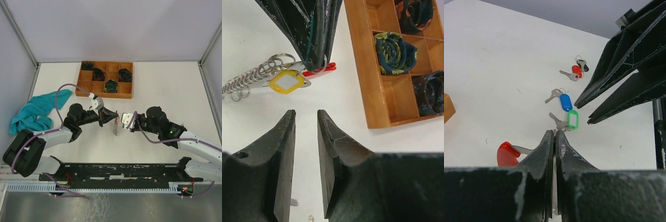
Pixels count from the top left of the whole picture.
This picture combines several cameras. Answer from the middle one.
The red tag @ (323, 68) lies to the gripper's right.
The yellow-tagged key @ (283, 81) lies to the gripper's left.
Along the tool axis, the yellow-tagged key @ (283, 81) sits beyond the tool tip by 4 cm.
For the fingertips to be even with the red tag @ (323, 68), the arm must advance 3 cm.
